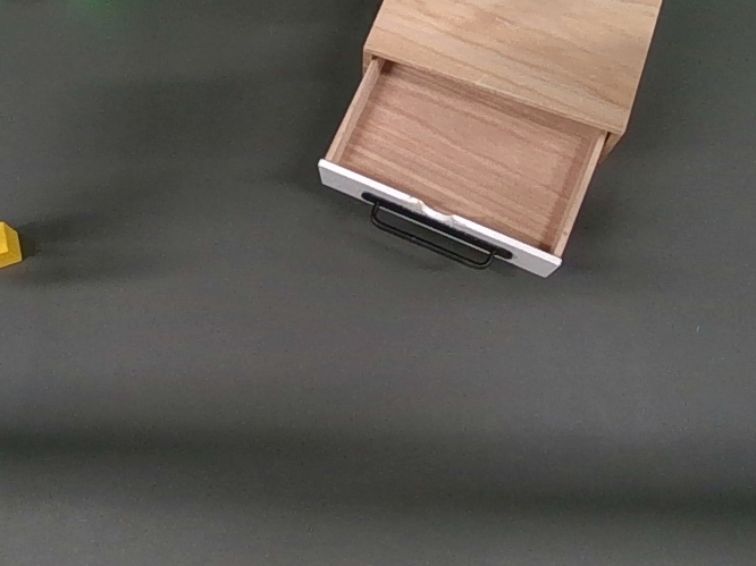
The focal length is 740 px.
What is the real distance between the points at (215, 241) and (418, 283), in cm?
30.4
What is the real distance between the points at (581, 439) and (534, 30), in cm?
54.0
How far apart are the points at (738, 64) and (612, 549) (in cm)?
75.2
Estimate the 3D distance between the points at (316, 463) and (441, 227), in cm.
35.7
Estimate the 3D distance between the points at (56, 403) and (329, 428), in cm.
37.8
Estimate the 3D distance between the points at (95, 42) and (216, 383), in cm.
59.5
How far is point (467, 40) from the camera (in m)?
0.954
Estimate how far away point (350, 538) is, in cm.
95.1
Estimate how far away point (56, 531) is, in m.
0.966
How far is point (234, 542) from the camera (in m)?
0.956
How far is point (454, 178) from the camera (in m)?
0.987
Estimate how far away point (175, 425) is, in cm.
101.0
